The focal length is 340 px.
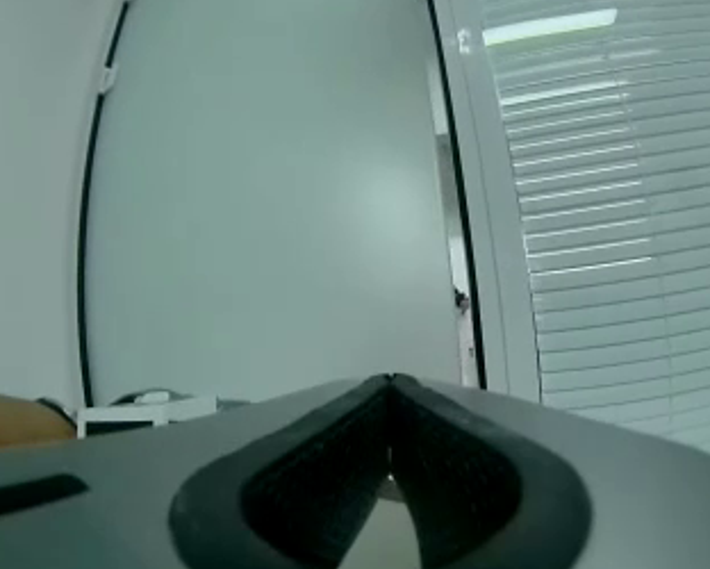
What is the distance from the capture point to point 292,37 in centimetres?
47.1

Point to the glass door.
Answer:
(271, 144)

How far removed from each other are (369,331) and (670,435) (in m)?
0.378

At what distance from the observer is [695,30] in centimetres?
22.4

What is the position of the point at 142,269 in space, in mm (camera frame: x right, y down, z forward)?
(-421, -15, 641)

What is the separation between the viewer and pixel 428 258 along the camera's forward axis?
40.0cm

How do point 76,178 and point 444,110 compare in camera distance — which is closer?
point 444,110

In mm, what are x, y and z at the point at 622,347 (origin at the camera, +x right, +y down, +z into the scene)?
(281, 81, 312)

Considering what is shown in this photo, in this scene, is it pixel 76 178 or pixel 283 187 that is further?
pixel 76 178

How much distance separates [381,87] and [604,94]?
0.286 m

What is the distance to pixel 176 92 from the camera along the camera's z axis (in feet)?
1.967

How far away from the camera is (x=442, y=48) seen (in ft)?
1.163

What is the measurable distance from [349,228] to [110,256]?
59.8cm

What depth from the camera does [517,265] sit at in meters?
0.341

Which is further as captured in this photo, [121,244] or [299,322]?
[121,244]

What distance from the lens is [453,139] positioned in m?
0.368

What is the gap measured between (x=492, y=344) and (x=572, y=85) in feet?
1.028

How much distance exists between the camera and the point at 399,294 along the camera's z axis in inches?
16.48
